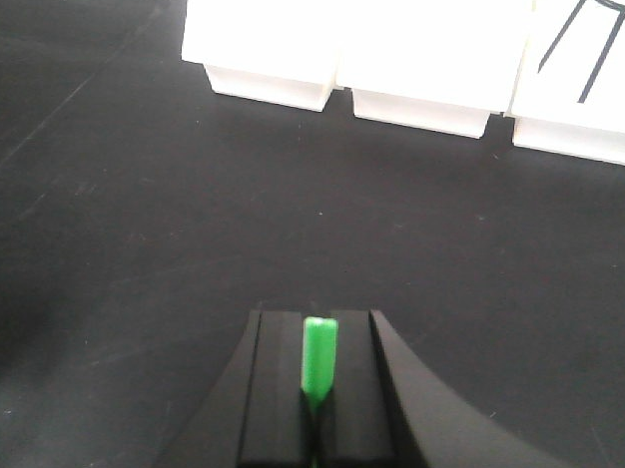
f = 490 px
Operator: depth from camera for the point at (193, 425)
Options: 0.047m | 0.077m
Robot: 0.077m
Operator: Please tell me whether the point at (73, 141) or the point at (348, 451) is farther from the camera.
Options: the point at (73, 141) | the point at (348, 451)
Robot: the point at (73, 141)
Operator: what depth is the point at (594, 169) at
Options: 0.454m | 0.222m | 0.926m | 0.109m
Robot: 0.454m
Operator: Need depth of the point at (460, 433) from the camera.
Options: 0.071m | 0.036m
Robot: 0.071m
